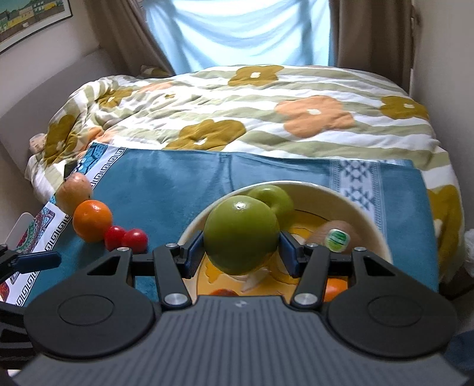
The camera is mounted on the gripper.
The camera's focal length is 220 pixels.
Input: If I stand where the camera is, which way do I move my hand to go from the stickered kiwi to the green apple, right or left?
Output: left
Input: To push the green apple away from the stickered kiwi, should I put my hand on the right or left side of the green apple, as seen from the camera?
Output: right
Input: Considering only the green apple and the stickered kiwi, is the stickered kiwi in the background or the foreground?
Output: the background
